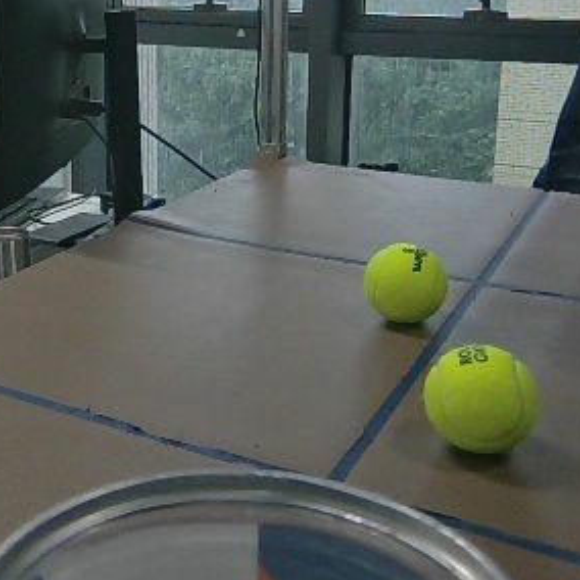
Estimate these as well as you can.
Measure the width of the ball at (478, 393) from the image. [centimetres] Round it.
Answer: Approx. 7 centimetres.
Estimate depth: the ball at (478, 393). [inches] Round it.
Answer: Approx. 23 inches.
